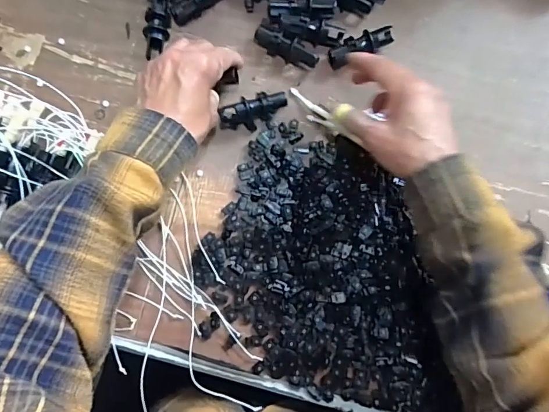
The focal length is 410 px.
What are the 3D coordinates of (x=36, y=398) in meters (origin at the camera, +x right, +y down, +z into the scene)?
(-0.123, 0.099, 0.214)

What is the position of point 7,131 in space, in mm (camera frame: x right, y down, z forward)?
(-206, -57, 318)

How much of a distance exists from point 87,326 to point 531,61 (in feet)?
1.583

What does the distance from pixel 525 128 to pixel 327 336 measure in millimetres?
292

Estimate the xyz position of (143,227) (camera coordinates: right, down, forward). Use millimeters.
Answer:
(-101, 16, 319)

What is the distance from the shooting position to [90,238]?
263mm

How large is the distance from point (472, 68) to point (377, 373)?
0.321 meters

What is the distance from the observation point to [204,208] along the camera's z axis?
1.280ft

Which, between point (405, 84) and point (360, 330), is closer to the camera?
point (405, 84)

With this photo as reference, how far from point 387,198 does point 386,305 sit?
0.099 m

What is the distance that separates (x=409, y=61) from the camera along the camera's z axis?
42.9 centimetres

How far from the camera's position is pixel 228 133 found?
0.404 metres

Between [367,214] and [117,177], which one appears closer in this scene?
[117,177]

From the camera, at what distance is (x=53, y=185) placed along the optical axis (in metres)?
0.292

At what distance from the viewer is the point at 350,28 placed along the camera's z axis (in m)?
0.429

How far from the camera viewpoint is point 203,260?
0.378m

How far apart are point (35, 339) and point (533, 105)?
48.5 centimetres

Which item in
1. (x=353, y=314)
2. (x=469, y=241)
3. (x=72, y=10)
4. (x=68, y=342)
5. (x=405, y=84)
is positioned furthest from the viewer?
(x=72, y=10)

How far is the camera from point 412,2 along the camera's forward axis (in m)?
0.434

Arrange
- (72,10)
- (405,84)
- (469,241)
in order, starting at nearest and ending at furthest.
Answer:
1. (469,241)
2. (405,84)
3. (72,10)

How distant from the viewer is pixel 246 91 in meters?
0.411

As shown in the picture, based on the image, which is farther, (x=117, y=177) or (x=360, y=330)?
(x=360, y=330)

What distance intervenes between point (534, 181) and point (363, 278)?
20.2 cm
